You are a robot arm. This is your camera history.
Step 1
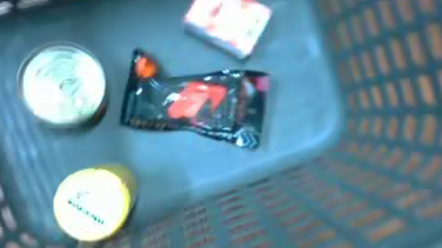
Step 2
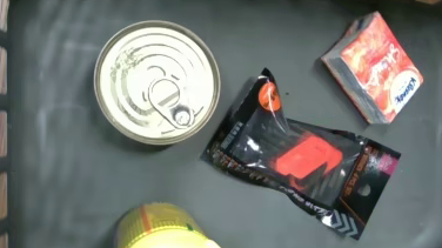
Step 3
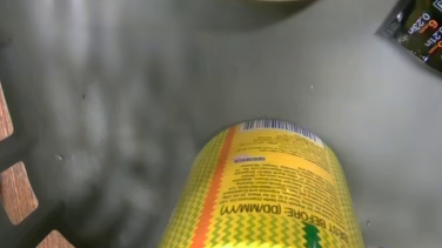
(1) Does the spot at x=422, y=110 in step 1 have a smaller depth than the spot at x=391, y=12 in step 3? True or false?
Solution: False
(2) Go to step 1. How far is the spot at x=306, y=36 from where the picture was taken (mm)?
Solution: About 413mm
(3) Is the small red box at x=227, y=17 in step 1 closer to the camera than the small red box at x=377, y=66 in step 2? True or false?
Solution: False
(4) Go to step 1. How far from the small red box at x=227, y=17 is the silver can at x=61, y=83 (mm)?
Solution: About 168mm
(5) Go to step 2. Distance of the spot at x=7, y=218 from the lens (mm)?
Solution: About 232mm
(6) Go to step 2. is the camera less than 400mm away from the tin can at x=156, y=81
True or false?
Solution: True
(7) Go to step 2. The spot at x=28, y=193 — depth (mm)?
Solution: About 249mm
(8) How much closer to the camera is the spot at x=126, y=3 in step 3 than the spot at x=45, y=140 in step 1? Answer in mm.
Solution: 266mm
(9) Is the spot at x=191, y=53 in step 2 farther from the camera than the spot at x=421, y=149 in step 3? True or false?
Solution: True
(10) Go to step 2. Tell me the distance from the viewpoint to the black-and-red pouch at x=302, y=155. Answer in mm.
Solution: About 278mm
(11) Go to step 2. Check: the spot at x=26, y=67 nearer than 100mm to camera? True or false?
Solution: False
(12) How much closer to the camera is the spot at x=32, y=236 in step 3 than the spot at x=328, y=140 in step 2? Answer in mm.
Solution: 154mm
